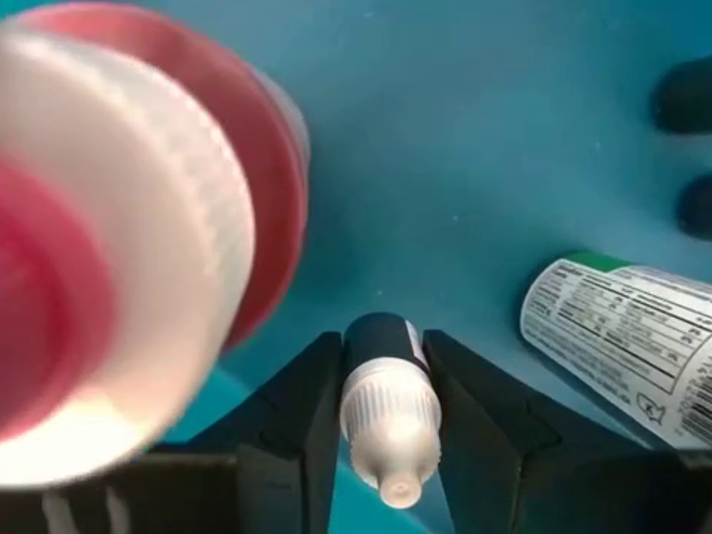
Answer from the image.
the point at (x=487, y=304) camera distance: 136 mm
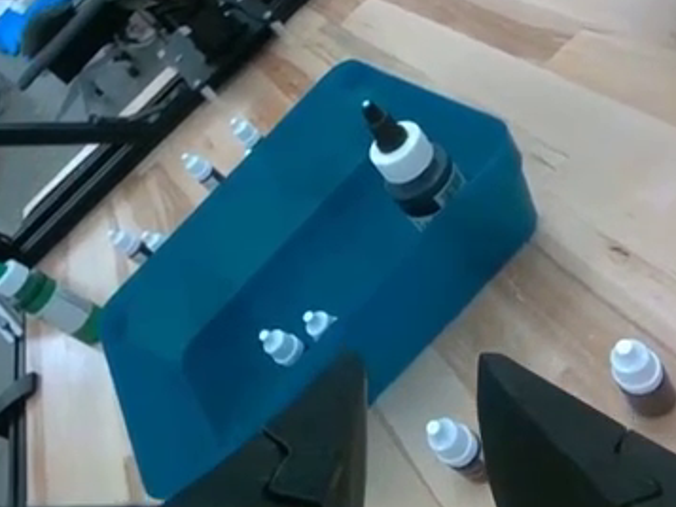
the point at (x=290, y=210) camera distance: 460 mm
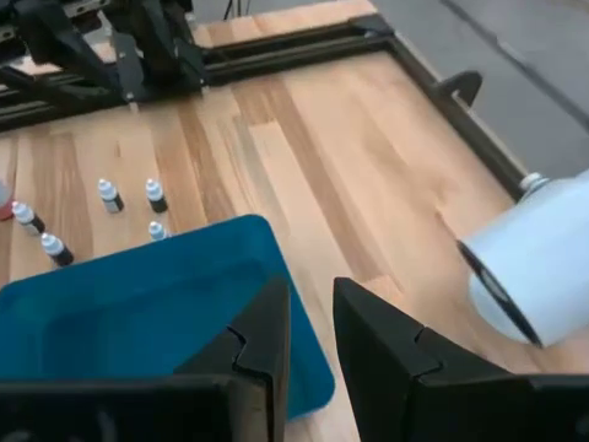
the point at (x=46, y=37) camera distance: 297 mm
